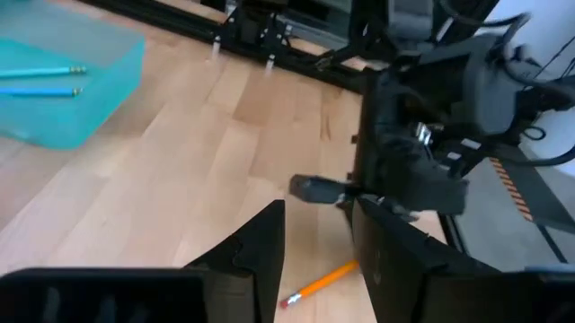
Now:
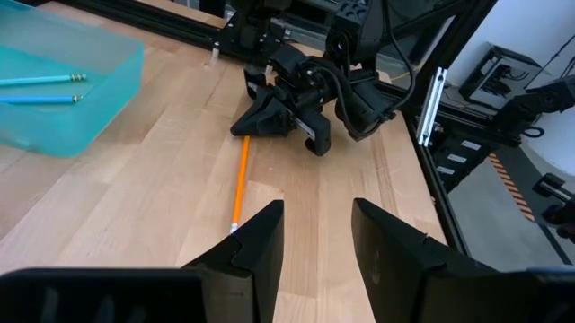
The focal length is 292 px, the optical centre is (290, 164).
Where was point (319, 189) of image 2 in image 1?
hidden
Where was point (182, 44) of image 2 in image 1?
[183, 38]
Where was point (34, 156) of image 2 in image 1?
[33, 149]
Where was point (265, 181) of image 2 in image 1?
[264, 177]
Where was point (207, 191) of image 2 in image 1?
[206, 186]
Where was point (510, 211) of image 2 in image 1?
[509, 210]
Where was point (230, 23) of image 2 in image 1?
[231, 18]
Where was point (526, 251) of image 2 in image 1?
[523, 251]
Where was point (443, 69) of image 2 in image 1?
hidden
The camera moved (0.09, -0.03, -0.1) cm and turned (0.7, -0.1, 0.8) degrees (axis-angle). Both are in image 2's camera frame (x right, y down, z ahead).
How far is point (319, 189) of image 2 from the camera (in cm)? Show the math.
Match in image 1: hidden, so can't triangulate
Depth ~ 39.4 cm
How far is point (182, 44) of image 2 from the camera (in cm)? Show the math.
Match in image 1: (183, 38)
Lens distortion: small
With the camera's turn undone = (183, 38) rotated by (-0.7, 0.1, -0.8) degrees = (182, 44)
Shift in x = 182 - 182 = 0 px, too small to triangulate
Depth ~ 55.2 cm
